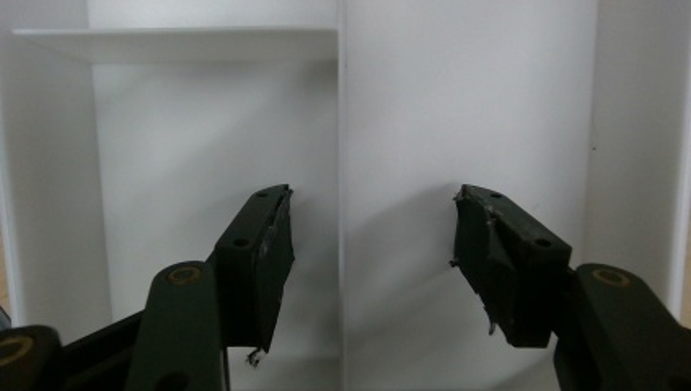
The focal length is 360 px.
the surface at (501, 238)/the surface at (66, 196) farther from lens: The surface at (66, 196)
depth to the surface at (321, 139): 146 millimetres
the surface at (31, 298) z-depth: 121 millimetres
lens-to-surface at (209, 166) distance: 148 millimetres
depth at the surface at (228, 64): 144 millimetres
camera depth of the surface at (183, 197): 149 millimetres
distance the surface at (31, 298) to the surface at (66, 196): 37 millimetres
